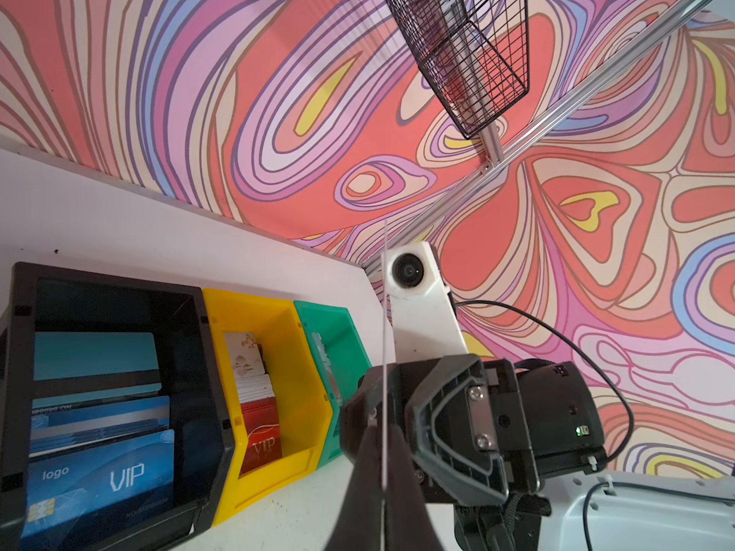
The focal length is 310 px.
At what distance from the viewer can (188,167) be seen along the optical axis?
46.4cm

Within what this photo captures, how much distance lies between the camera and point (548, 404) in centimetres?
21.4

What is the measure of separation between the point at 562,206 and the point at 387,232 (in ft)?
1.411

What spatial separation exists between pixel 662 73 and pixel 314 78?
0.757 meters

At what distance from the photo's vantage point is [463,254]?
0.809m

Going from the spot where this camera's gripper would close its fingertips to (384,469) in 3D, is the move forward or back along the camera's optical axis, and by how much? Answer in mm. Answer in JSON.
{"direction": "back", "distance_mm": 19}

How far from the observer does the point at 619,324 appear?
61.1 cm

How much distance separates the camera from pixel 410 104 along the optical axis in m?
0.564

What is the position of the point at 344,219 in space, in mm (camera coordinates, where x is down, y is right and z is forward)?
(-123, -51, 727)

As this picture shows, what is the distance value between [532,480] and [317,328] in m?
0.373

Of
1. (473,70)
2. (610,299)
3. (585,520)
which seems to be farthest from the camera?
(610,299)

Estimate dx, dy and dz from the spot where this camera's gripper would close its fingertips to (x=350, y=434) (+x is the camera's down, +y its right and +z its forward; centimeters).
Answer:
(0.8, -1.0, 2.6)

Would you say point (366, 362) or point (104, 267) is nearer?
point (104, 267)

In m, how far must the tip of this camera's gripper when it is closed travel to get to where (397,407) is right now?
0.081

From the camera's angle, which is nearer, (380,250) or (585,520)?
(585,520)

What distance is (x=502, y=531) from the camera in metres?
0.225

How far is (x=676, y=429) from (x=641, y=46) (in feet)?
2.470

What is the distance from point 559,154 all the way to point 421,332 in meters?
0.740

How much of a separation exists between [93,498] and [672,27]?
1.142 metres

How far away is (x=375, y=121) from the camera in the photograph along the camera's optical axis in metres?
0.557

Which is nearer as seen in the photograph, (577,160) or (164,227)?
(164,227)

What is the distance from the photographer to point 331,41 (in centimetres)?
42.3

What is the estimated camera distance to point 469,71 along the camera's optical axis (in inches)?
19.64

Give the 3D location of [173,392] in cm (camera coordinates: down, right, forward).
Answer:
(9.8, -17.4, 28.8)

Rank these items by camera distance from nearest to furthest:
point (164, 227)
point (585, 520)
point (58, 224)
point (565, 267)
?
point (585, 520) < point (58, 224) < point (164, 227) < point (565, 267)

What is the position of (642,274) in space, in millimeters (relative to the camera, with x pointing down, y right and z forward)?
(-2, 559, 601)

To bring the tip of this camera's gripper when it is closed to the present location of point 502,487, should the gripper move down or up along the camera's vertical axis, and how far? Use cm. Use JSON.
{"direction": "down", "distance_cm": 4.6}
